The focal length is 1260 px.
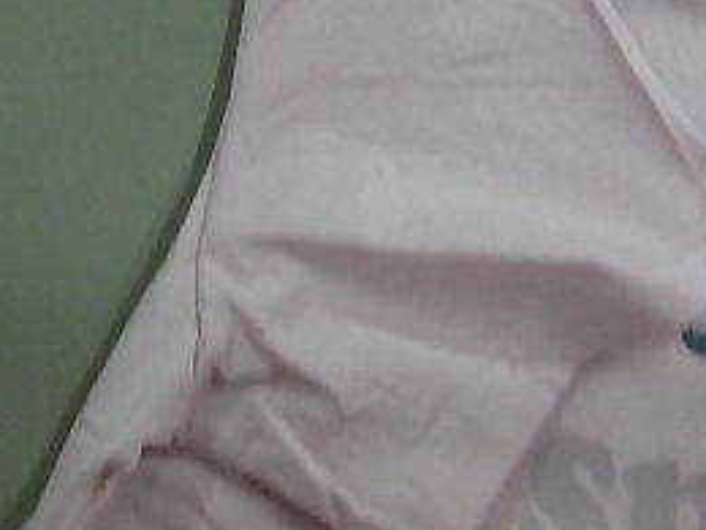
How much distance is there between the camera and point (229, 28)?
1.147ft

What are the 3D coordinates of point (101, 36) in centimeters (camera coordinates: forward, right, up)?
(33.8, -6.8, 6.2)

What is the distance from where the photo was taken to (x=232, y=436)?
334 millimetres

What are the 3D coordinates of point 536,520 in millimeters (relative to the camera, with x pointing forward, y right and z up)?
(360, 48, -68)

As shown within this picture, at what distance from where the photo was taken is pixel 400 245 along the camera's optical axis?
0.35m

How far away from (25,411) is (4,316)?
0.03 meters

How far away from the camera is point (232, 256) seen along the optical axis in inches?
13.29

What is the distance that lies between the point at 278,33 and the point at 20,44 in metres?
0.07

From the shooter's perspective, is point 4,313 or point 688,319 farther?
point 688,319

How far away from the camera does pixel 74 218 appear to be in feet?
1.09

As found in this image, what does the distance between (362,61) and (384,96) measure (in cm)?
1.2

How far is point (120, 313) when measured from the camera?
33.5 cm

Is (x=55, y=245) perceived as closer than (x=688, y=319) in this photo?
Yes

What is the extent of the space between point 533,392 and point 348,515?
2.46 inches

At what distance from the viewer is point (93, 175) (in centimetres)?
33.5

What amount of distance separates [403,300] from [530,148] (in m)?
0.06

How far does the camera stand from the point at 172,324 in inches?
13.10

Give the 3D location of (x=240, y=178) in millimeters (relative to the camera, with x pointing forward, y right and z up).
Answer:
(342, -30, 23)

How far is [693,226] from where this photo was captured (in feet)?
1.24

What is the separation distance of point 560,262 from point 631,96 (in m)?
0.06
